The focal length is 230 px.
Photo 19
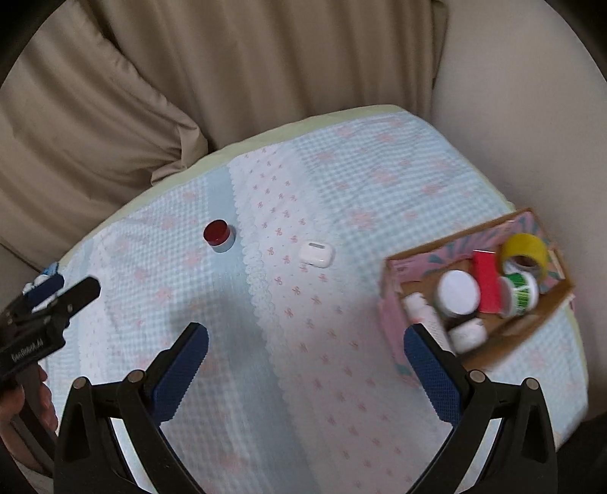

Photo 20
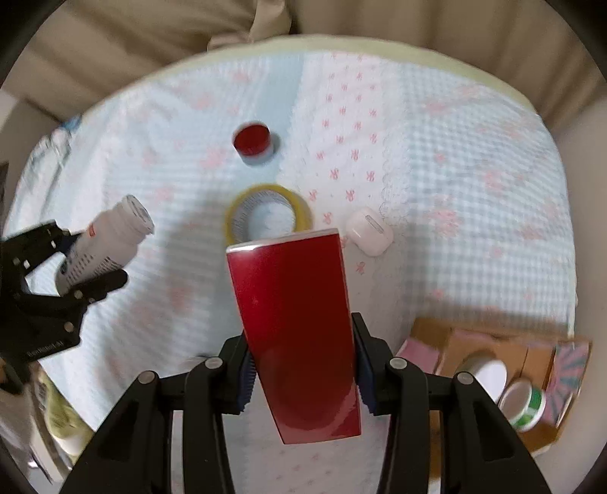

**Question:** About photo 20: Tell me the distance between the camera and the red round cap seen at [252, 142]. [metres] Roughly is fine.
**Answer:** around 0.28 meters

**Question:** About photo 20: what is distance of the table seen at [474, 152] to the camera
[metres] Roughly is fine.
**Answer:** around 0.27 meters

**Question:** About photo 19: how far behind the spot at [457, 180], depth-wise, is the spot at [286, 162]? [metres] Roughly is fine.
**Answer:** around 0.11 meters

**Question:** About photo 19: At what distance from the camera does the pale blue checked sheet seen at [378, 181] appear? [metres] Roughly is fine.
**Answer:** around 0.44 meters

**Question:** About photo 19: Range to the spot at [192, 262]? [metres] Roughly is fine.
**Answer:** around 0.44 meters

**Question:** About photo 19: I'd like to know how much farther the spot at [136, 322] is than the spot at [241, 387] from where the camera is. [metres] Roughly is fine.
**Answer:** around 0.09 meters

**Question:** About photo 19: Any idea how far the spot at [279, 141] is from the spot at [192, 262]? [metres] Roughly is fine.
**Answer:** around 0.39 meters

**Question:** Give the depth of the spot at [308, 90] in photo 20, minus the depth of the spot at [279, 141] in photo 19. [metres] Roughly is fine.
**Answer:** -0.25 meters

